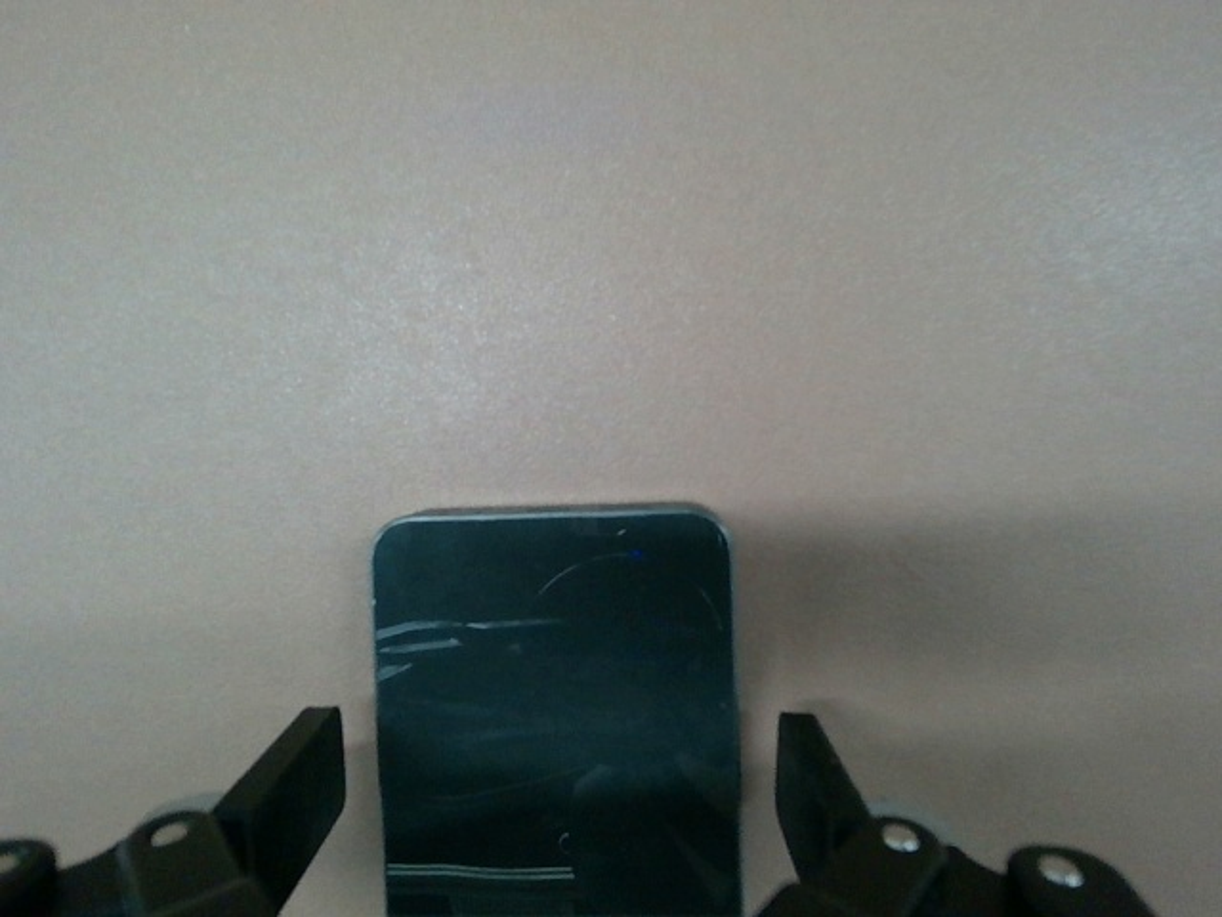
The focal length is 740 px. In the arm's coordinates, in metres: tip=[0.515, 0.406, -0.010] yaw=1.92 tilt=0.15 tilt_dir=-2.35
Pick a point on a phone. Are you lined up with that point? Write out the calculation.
Phone: pixel (556, 709)
Going straight down, the gripper lands at: (567, 730)
Error right in the image ≈ 0.000 m
Error up in the image ≈ 0.011 m
Image right, in the arm's axes = (cos(yaw), sin(yaw)) = (cos(1.92), sin(1.92)) = (-0.342, 0.940)
Image up, in the arm's axes = (-sin(yaw), cos(yaw)) = (-0.940, -0.342)
Move = error right × image right + error up × image up = 0.000 × (-0.342, 0.940) + 0.011 × (-0.940, -0.342) = (-0.010, -0.004) m
Goal = tip + move = (0.515, 0.406) + (-0.010, -0.004) = (0.505, 0.402) m
Length of the move = √((-0.010)² + (-0.004)²) = 0.011 m
Lined up (within 0.02 m)? 0.011 < 0.02, so yes
